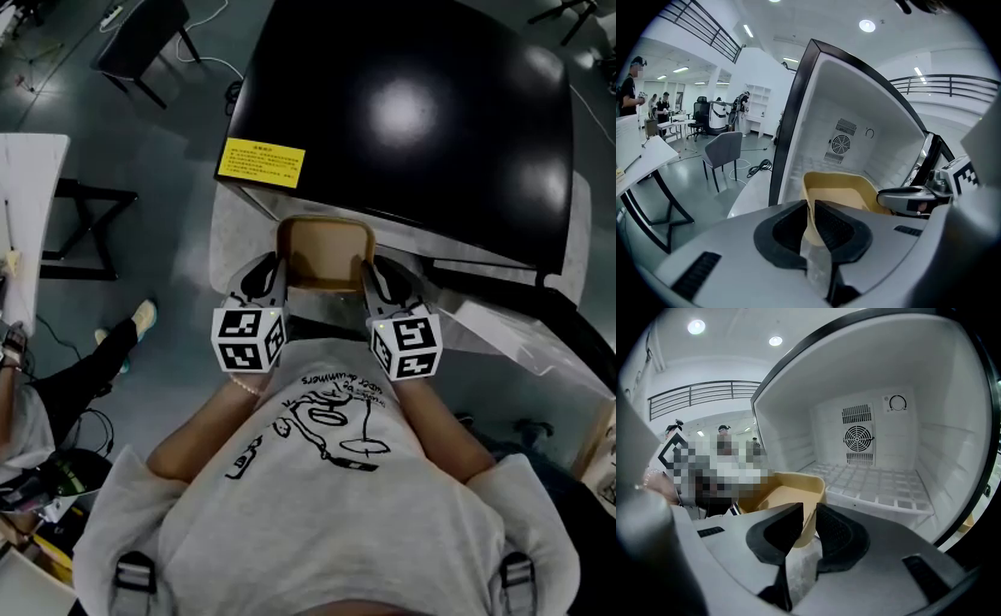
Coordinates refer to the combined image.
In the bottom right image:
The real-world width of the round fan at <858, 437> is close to 8 cm.
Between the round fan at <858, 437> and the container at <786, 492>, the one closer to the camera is the container.
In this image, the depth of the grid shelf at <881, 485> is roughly 16 cm.
